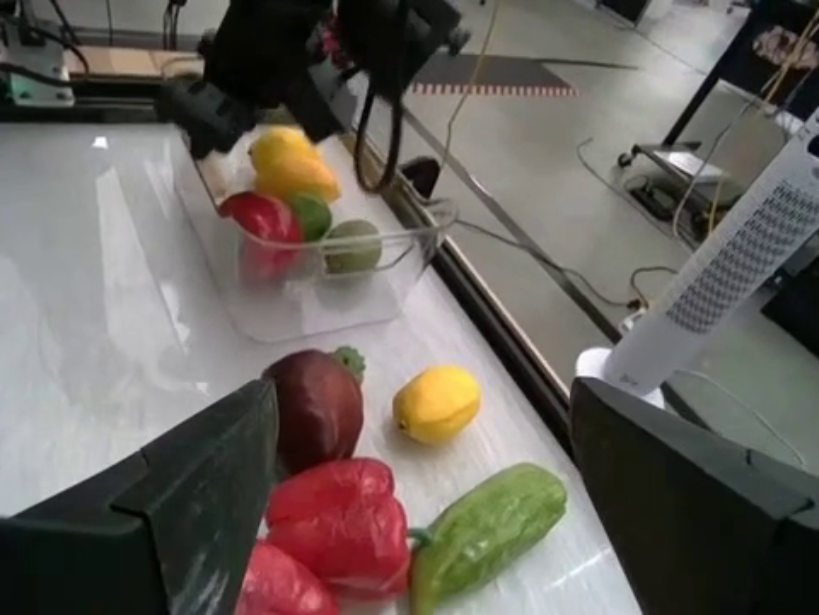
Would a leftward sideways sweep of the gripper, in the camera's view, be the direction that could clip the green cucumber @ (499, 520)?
no

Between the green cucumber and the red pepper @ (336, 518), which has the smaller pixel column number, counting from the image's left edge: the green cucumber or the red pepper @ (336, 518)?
the red pepper

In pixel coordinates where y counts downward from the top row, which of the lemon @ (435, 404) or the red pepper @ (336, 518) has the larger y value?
the red pepper

